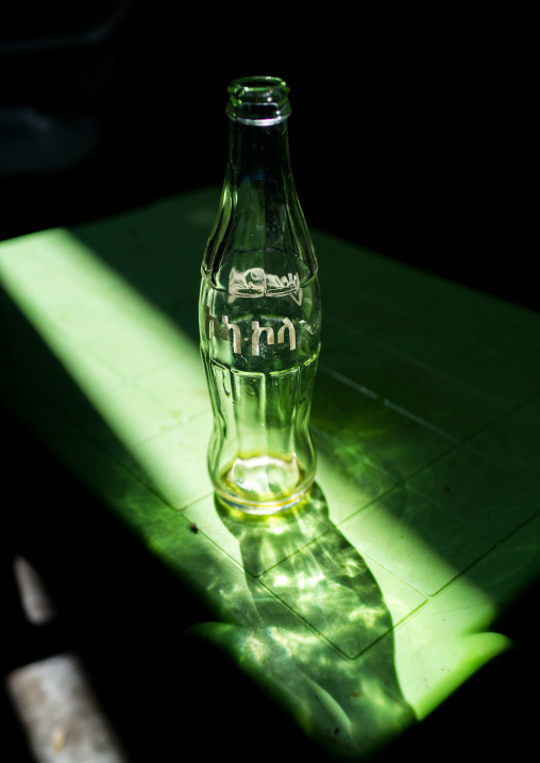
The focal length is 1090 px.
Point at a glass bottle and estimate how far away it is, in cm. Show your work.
Location: (259, 312)
Endpoints: (256, 77), (263, 513)
Apparent span = sqrt((263 - 256)^2 + (513 - 77)^2) = 436 px
True span ≈ 23.4 cm
Depth = focal length * true span / apparent span = 1090 * 23.4 / 436 = 58.5 cm
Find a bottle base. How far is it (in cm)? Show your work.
Location: (262, 485)
Endpoints: (215, 488), (311, 482)
Apparent span = sqrt((311 - 215)^2 + (488 - 482)^2) = 96 px
True span ≈ 5.5 cm
Depth = focal length * true span / apparent span = 1090 * 5.5 / 96 = 62.4 cm
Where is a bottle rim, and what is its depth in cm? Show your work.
Location: (258, 100)
Endpoints: (229, 100), (288, 101)
Apparent span = sqrt((288 - 229)^2 + (101 - 100)^2) = 59 px
True span ≈ 2.8 cm
Depth = focal length * true span / apparent span = 1090 * 2.8 / 59 = 51.7 cm
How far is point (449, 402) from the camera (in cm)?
69.7
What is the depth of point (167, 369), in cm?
73.7
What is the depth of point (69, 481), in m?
0.640
